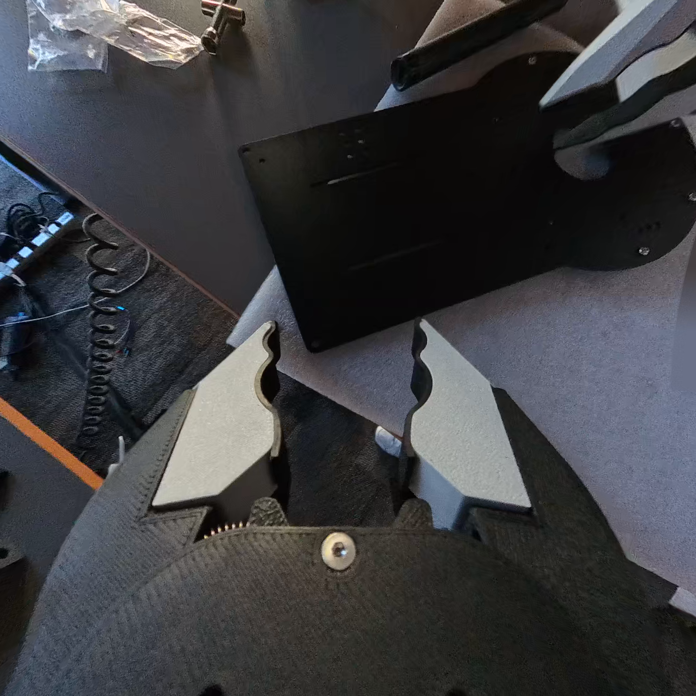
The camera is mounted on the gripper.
The dark counter @ (150, 132) and the black tube @ (471, 41) sit about 208mm from each other.
The black plate @ (414, 226) is at a depth of 168mm.
The black plate @ (414, 226) and the metal cross wrench @ (222, 22) are 178mm apart.
The depth at the metal cross wrench @ (222, 22) is 183mm.
The segment joining point (157, 215) and point (674, 646) has a length of 2142mm.
Taking depth into account, point (318, 371) and point (54, 105) are 215mm apart.
